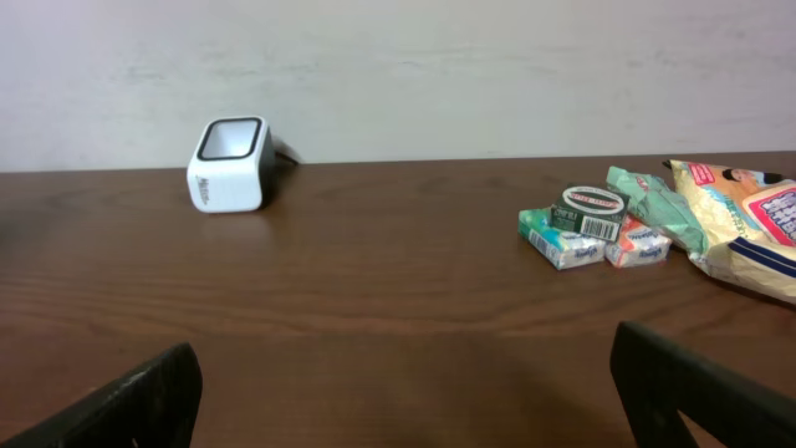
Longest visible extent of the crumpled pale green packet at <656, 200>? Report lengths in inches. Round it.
approximately 5 inches

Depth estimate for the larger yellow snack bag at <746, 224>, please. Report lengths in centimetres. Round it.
approximately 37 centimetres

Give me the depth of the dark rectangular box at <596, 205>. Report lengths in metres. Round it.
approximately 0.38 metres

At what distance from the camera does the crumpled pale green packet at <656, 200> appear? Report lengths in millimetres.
approximately 385 millimetres

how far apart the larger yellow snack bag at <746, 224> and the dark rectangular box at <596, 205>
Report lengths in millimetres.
approximately 137 millimetres

